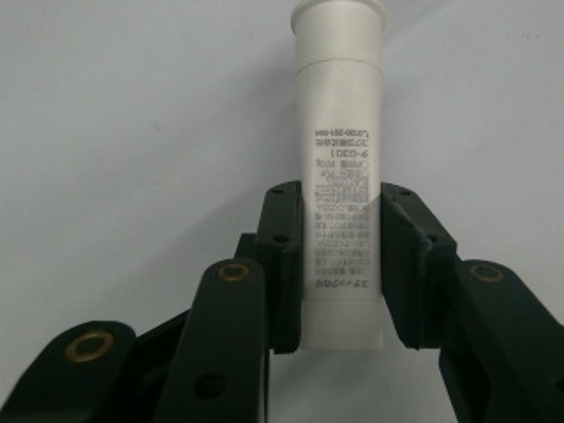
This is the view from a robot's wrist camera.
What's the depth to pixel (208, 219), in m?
0.125 m.
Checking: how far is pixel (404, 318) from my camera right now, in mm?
84 mm.
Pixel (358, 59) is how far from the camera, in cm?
9.6 cm.
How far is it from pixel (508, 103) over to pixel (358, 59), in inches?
2.8 in.
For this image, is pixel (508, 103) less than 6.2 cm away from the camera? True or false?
False.
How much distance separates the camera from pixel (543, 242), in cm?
12.1 cm.
